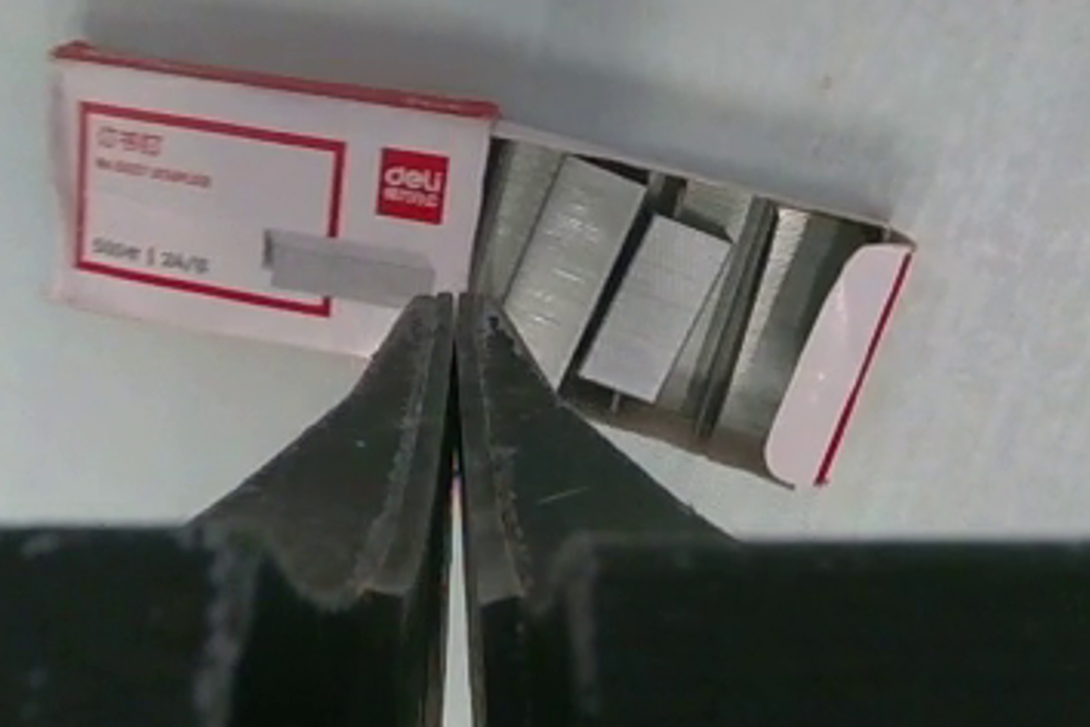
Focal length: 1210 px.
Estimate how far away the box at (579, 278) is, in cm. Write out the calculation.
Actual size ~ 12.3 cm
Opposite edges: (56, 147), (874, 352)
Size in the image = sqrt((874 - 56)**2 + (352 - 147)**2) = 843 px
Distance = focal length * actual size / size in the image = 1210 * 12.3 / 843 = 17.7 cm
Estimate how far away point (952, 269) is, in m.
0.168
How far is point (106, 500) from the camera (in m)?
0.207
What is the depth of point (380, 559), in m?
0.072
